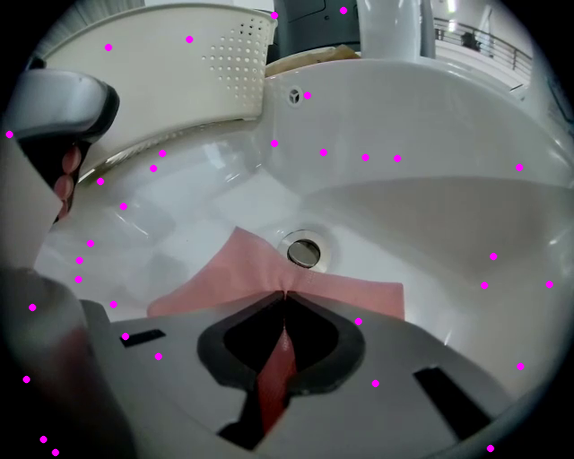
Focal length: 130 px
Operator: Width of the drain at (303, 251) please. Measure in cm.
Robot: 6 cm.
